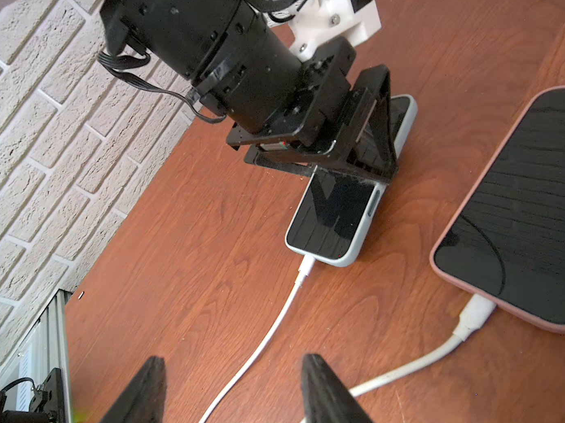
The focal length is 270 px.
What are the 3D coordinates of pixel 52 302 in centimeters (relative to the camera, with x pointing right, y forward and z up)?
(-51.5, 53.2, -19.1)

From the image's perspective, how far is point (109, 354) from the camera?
0.353 meters

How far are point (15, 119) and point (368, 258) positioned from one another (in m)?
0.609

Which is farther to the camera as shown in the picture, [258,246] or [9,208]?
[9,208]

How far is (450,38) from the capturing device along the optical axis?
31.5 cm

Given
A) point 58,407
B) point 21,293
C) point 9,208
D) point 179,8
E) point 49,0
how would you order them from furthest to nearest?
point 21,293
point 9,208
point 49,0
point 58,407
point 179,8

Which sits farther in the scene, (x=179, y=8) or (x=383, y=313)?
(x=383, y=313)

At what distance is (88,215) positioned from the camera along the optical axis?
1.784 feet

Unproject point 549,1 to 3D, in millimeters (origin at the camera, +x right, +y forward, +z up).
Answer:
(221, 278, 165)

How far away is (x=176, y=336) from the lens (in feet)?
1.002

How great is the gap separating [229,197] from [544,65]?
0.316m

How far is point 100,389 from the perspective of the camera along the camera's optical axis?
1.075 feet

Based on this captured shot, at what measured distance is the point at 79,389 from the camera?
35.0cm

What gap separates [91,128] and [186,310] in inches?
16.84

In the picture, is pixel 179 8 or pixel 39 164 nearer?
pixel 179 8

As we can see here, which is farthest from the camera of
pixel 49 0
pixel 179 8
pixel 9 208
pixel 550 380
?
pixel 9 208

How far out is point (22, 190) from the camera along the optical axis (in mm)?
455

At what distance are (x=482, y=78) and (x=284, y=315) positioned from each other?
0.848 ft

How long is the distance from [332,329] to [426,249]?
91 millimetres

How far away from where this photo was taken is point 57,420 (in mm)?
324

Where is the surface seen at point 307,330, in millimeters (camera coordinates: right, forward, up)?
(19, 237, -93)

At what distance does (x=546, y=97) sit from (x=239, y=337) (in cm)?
29.8

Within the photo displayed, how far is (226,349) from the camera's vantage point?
0.868ft
